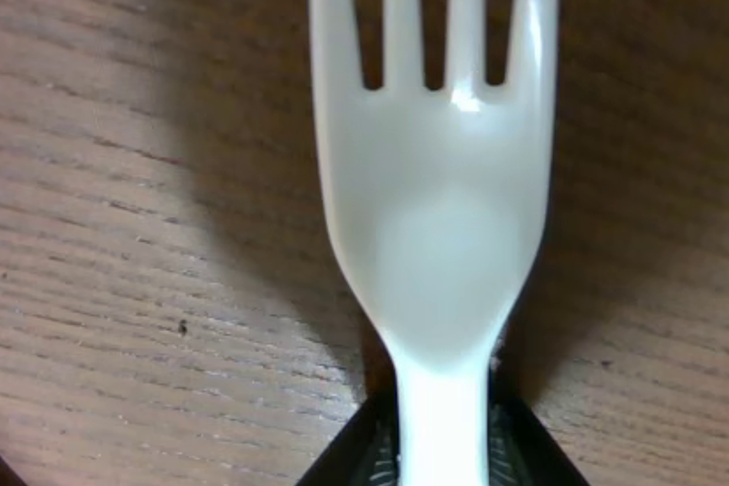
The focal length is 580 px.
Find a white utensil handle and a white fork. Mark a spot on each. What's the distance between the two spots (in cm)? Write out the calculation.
White utensil handle: pixel (442, 398), depth ≈ 7.6 cm
White fork: pixel (435, 156), depth ≈ 6.0 cm
Difference in the image plane ≈ 3.0 cm
Depth difference = 7.6 - 6.0 = 1.6 cm
Straight-line distance = √(difference in the image plane² + depth difference²) = √(3.0² + 1.6²) = 3.4 cm
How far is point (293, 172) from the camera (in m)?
0.069
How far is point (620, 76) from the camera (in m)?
0.062
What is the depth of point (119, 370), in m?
0.089
